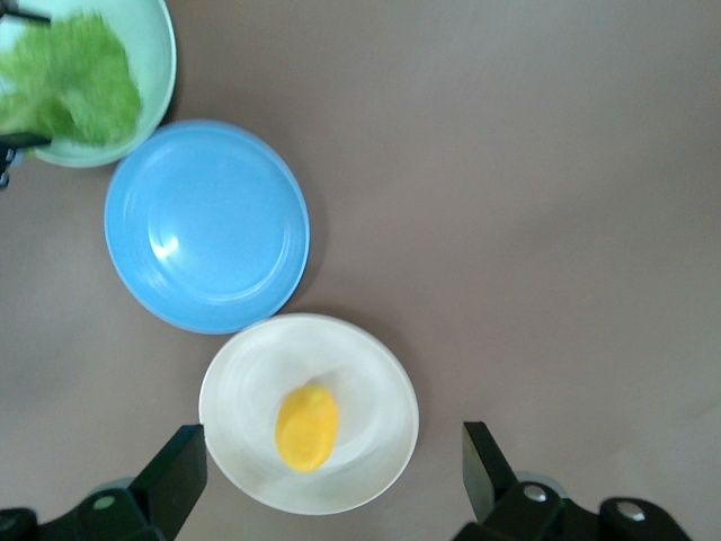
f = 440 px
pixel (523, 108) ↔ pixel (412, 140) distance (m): 0.101
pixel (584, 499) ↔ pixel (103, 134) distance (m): 0.607
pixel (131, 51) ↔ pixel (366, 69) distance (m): 0.212
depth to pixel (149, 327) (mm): 456
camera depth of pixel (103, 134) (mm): 381
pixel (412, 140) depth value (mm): 398
